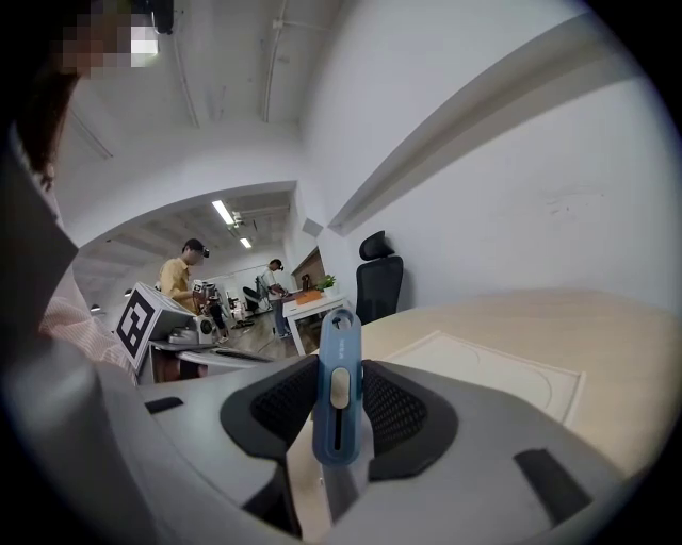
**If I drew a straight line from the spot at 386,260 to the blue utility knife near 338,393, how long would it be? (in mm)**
1018

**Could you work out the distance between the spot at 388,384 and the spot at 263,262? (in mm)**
6071

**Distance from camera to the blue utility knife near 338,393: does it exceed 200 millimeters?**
no

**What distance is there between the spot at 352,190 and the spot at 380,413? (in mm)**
1175

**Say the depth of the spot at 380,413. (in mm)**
71

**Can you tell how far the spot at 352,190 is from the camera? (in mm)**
1036

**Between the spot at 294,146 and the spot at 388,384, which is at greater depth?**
spot at 294,146

